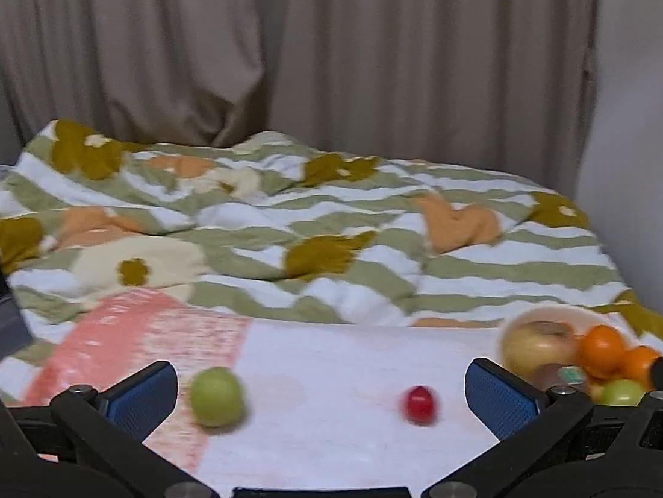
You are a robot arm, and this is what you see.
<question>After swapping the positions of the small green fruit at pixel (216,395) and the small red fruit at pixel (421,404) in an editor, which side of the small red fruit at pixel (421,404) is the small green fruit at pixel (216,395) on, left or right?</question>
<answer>right</answer>
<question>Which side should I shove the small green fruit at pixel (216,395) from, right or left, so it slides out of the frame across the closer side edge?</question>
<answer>right</answer>
